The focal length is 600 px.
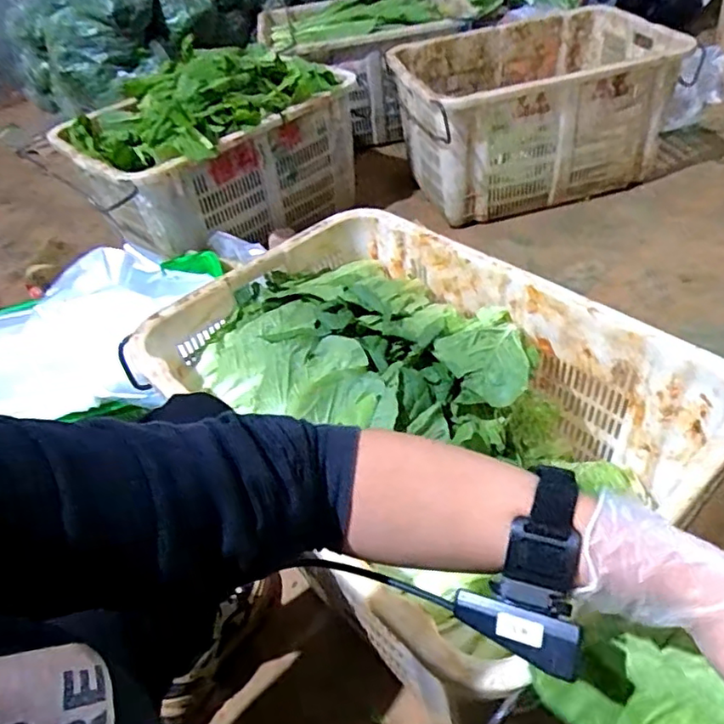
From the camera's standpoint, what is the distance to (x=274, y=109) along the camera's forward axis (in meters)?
1.410

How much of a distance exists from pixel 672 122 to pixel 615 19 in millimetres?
370

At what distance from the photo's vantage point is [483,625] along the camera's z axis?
0.332 meters

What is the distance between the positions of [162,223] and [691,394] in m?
1.116

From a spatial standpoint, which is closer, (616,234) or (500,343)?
(500,343)

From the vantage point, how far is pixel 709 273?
1.368m

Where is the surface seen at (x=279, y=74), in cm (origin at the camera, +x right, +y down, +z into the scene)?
(-21.9, -76.2, 158.5)

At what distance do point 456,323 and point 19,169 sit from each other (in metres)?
2.055

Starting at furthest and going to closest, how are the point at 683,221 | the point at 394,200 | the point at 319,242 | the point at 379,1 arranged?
the point at 379,1 → the point at 394,200 → the point at 683,221 → the point at 319,242

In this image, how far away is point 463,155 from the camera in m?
1.503

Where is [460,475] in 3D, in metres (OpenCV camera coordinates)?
(0.053, 0.062, 0.325)

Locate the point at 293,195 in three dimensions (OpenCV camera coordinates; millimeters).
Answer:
(-178, -433, 1561)

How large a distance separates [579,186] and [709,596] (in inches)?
59.57

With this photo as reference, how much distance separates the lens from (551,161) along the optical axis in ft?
5.033

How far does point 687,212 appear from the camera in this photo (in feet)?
5.175

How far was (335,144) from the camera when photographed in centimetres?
163.8

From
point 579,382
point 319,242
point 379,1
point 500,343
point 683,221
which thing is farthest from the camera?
point 379,1

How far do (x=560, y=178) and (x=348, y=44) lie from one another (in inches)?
32.91

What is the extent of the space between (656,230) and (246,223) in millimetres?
1036

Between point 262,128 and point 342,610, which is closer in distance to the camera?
point 342,610

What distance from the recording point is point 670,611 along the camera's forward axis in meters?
0.291

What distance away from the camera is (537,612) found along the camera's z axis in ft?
1.060

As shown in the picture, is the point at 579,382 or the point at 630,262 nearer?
the point at 579,382
